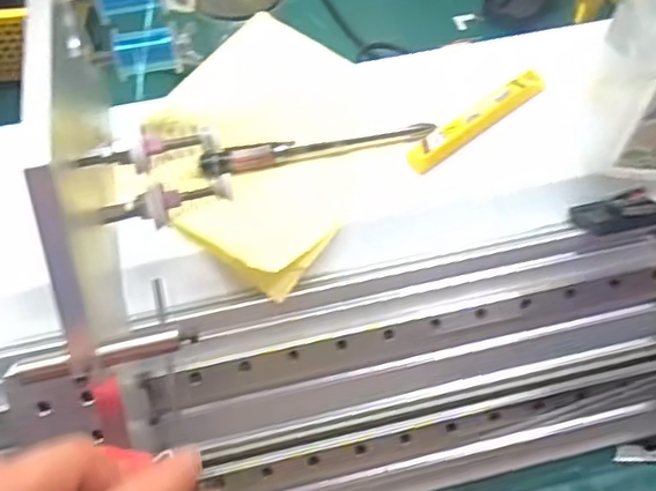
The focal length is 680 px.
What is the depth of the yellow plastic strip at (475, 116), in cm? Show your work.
Edge pixels: (409, 166), (540, 74)
Real span across the view ≈ 9.4 cm
Apparent span = √((540 − 409)² + (166 − 74)²) = 160 px
Distance = focal length × real span / apparent span = 680 × 9.4 / 160 = 40.0 cm
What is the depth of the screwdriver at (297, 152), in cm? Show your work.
Edge pixels: (198, 165), (431, 132)
Real span across the view ≈ 13.4 cm
Apparent span = √((431 − 198)² + (165 − 132)²) = 235 px
Distance = focal length × real span / apparent span = 680 × 13.4 / 235 = 38.8 cm
